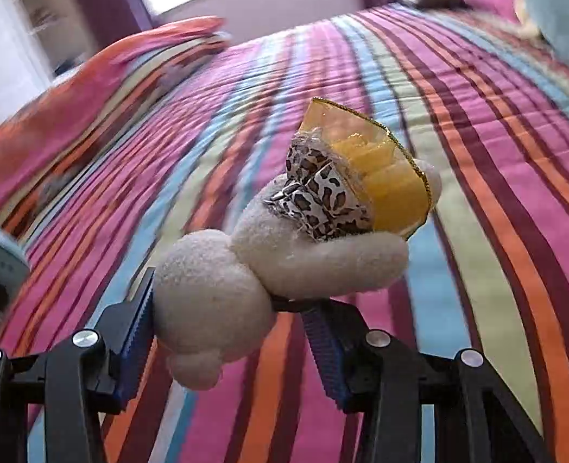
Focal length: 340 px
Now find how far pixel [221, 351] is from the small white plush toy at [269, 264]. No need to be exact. roughly 3 cm
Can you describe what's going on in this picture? A black two-fingered gripper is positioned around a pale plush toy that has leopard-print fabric and sheer yellow material on it. Below is a bed-like surface covered in colourful striped fabric, and the background is blurry.
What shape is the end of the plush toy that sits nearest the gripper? Rounded, like a ball
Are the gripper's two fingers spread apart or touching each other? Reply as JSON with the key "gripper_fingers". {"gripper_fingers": "spread apart"}
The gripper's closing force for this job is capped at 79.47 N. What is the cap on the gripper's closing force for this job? The closing force is capped at 79.47 N.
